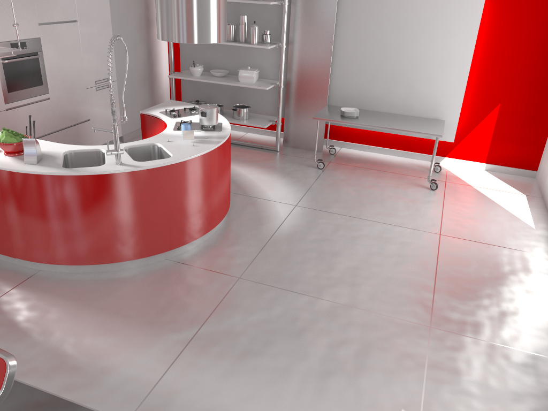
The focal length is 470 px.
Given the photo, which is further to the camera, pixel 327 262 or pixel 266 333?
pixel 327 262

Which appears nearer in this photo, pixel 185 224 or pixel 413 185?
pixel 185 224

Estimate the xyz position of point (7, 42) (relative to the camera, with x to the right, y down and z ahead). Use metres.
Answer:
(-2.65, -1.62, 4.71)

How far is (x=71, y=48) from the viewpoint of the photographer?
552 centimetres

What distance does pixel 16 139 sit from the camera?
11.8 ft

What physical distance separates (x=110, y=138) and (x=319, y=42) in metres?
3.09

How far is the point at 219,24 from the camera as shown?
425 cm

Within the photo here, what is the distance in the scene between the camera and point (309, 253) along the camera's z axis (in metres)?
4.25

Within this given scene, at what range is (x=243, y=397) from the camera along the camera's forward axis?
276 centimetres

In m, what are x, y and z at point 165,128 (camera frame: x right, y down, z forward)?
(-1.09, -0.78, 4.77)

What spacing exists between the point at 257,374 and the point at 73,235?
179 cm

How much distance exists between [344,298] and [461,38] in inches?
148

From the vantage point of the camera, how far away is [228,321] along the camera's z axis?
336 centimetres

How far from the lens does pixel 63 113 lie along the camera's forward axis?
559cm

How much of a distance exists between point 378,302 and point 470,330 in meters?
0.67

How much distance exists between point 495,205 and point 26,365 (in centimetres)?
483

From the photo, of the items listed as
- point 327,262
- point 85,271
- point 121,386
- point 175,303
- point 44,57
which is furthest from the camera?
point 44,57

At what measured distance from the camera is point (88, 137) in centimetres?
606

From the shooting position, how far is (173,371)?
2.92 meters

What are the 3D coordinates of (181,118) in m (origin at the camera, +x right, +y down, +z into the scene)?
(-0.94, -0.89, 4.82)

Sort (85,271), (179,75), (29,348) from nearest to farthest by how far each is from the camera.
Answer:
(29,348), (85,271), (179,75)

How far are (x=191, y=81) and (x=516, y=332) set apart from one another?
18.0ft

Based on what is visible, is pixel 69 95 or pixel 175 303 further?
pixel 69 95
